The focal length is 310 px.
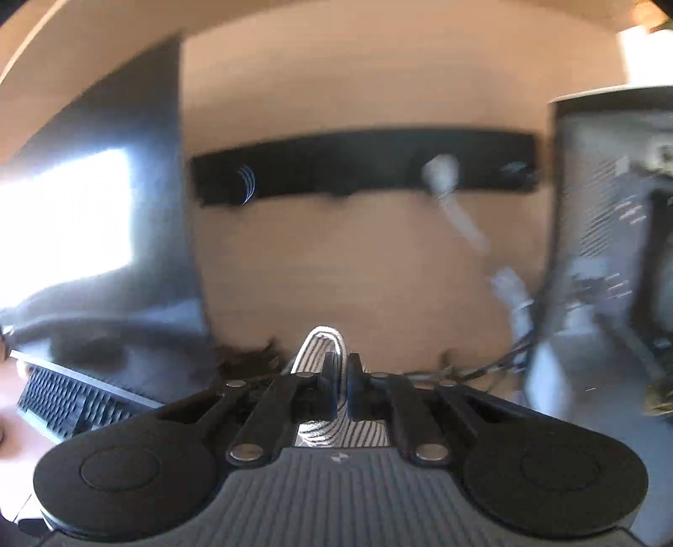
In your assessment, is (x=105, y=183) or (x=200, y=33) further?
(x=200, y=33)

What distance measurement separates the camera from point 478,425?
61 mm

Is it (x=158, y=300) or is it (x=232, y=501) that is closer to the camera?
(x=232, y=501)

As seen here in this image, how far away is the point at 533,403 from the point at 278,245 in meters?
0.427

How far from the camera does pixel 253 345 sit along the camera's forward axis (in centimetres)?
52.7

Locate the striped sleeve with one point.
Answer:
(322,341)

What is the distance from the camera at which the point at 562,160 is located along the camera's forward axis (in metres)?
0.255

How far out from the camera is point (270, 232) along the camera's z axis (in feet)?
1.451

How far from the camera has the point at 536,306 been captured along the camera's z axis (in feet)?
1.255

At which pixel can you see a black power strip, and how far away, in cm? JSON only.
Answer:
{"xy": [362, 166], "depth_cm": 37.0}

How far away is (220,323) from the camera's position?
52.3 centimetres

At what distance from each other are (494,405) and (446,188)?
290 millimetres

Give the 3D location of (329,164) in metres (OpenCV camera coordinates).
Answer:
(-0.015, -0.152, 0.375)

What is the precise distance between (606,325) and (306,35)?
47.1 cm

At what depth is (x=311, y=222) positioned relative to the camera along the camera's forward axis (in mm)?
426

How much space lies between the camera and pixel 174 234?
235mm

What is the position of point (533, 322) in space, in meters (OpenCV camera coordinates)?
(0.272, 0.052, 0.383)

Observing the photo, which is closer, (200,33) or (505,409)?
(505,409)

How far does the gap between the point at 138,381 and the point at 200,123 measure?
0.364 meters
